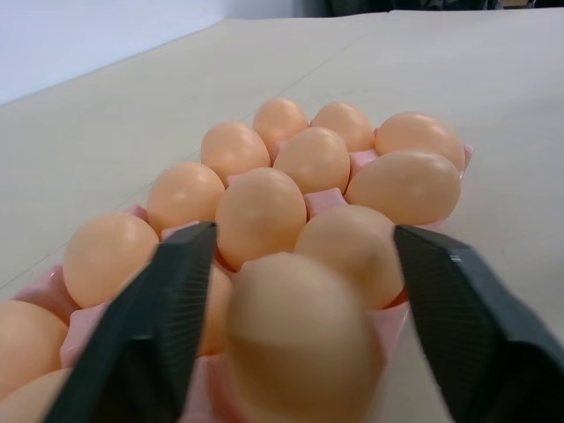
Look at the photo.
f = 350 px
(1) Where along the depth axis is the egg located at (300, 330), counting from the camera in centimeters? Leave out the unit.
Solution: 8.0
(2) what is distance between the surface at (287, 198) and the egg located at (300, 330)
I need it in centimeters. Leave out the unit.
Solution: 6.4
(3) Which of the surface at (538, 331) and the surface at (268, 329) is at the greater distance from the camera?
Solution: surface at (268, 329)
